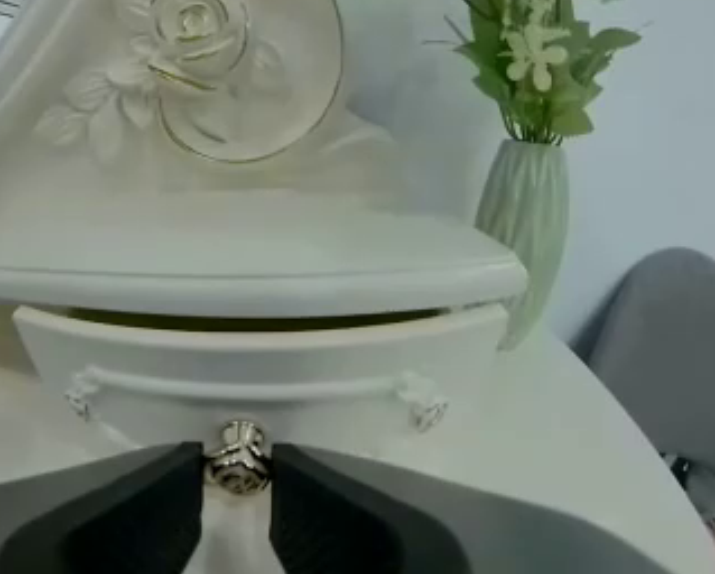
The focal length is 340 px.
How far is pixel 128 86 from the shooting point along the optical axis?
15.1 cm

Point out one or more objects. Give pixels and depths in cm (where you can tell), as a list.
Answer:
- low shelf [142,285]: 8.3 cm
- small drawer [252,353]

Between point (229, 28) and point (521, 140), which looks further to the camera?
point (521, 140)

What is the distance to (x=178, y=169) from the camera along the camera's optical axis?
0.588ft

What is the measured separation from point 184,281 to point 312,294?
37 millimetres

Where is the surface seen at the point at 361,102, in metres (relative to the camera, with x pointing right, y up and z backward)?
(0.008, 0.104, -0.184)

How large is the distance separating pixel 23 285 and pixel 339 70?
185 millimetres

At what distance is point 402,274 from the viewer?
104mm

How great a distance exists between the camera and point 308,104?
0.575 ft

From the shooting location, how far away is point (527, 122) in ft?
0.529

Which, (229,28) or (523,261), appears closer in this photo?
(229,28)

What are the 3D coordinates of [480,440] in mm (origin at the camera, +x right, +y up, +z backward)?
(64, -74, -168)

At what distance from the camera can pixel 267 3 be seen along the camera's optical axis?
0.149 m

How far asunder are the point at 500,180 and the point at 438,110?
58 millimetres

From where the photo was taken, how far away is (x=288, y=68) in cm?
16.5

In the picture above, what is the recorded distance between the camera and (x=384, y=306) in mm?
103

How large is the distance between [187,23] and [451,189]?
0.186 metres
